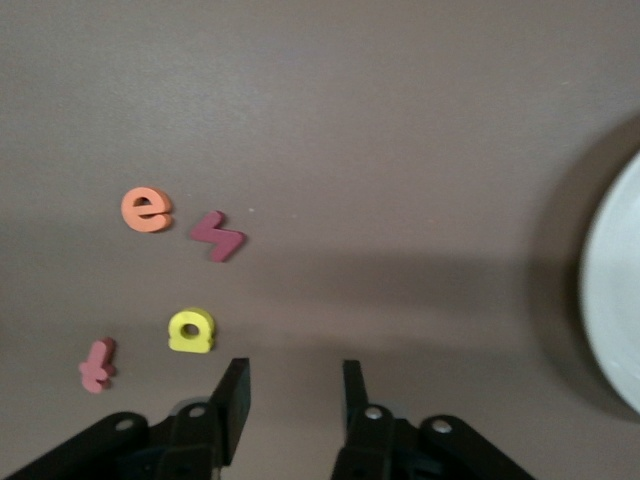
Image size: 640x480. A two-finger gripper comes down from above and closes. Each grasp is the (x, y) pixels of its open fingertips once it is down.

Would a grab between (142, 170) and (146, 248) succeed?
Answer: Yes

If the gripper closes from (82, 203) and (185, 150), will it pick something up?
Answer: No

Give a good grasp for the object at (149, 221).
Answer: [[110, 210], [189, 209]]

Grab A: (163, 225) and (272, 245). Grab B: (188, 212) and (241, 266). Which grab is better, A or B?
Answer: B

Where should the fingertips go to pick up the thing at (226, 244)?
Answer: [[193, 261], [246, 209]]

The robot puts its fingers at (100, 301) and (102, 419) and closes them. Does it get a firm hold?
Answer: Yes

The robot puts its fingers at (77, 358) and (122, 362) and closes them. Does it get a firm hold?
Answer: Yes

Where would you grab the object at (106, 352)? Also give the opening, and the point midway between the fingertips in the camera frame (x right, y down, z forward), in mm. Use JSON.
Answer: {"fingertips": [[72, 396], [130, 327]], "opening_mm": 61, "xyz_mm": [-137, 75, 237]}

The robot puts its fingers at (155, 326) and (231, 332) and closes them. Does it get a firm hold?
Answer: Yes

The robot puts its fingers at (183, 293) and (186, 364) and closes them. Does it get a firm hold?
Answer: Yes

